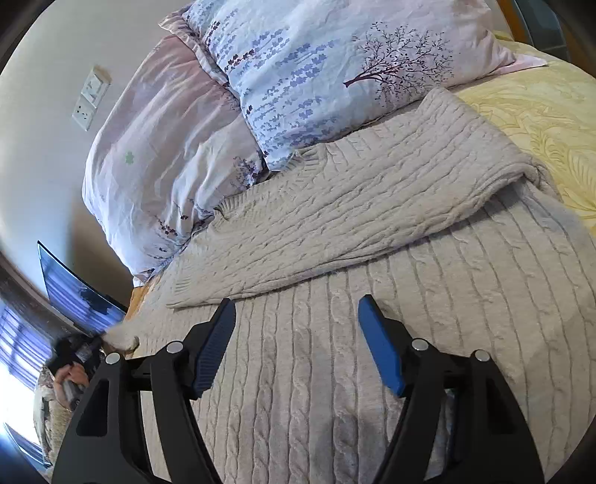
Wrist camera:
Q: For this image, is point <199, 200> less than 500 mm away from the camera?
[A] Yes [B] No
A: [A]
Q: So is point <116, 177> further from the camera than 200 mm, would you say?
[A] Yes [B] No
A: [A]
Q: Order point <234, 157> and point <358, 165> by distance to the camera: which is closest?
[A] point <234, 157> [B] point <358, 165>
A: [B]
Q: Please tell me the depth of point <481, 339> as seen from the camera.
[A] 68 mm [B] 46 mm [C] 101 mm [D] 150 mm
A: [A]
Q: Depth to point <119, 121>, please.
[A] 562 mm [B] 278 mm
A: [B]
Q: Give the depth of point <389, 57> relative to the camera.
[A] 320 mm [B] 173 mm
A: [B]
